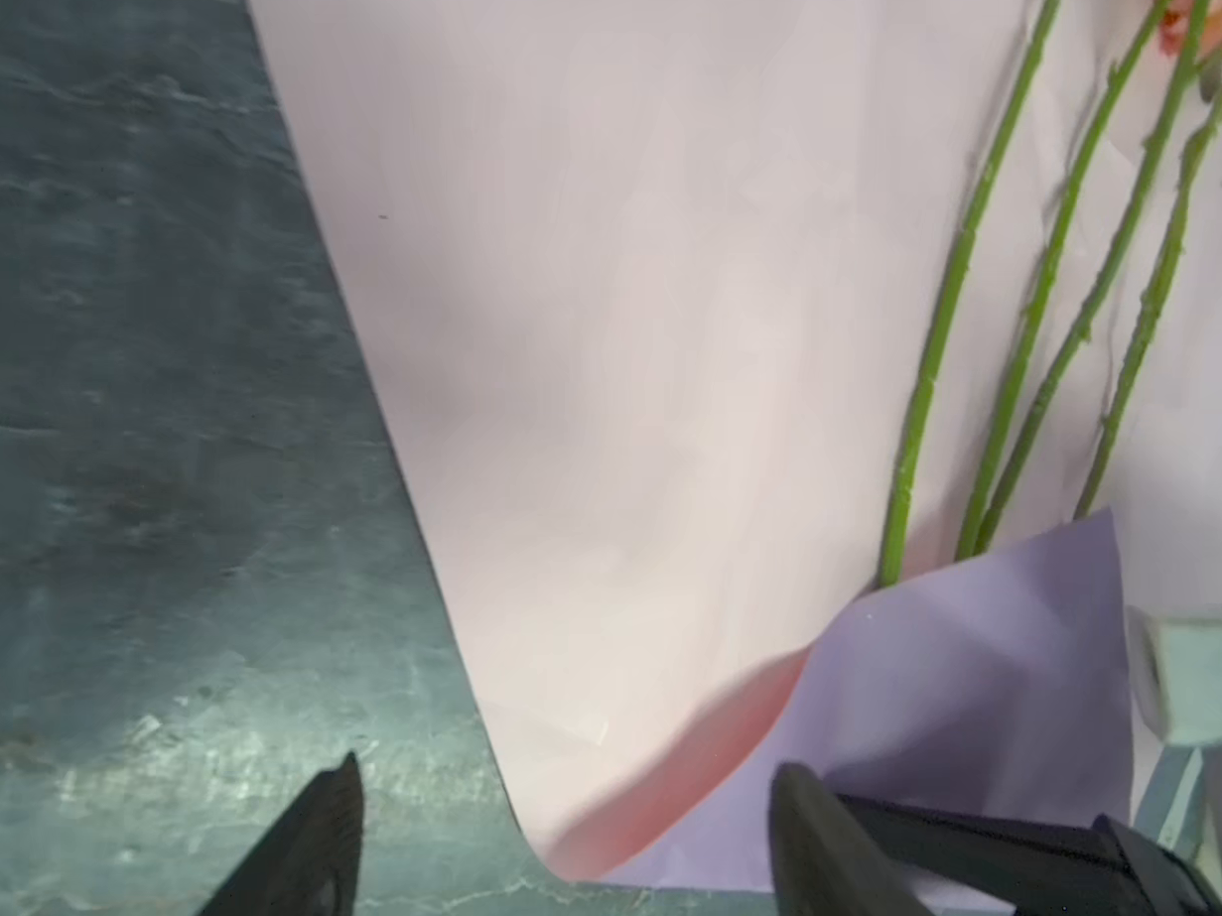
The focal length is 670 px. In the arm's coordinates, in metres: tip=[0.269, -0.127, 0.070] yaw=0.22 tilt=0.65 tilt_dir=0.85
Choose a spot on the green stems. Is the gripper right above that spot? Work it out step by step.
Green stems: pixel (1050, 274)
Spot straight below the gripper: (399, 658)
Error right in the picture ≈ 0.254 m
Error up in the picture ≈ 0.089 m
Picture right, in the arm's axes = (cos(yaw), sin(yaw)) = (cos(0.22), sin(0.22)) = (0.976, 0.218)
Picture up, in the arm's axes = (-sin(yaw), cos(yaw)) = (-0.218, 0.976)
Move = error right · picture right + error up · picture up = 0.254 · (0.976, 0.218) + 0.089 · (-0.218, 0.976) = (0.229, 0.142) m
Goal = tip + move = (0.269, -0.127) + (0.229, 0.142) = (0.498, 0.015) m
Length of the move = √(0.229² + 0.142²) = 0.269 m
Lined up (within 0.02 m)? 0.269 ≥ 0.02, so no
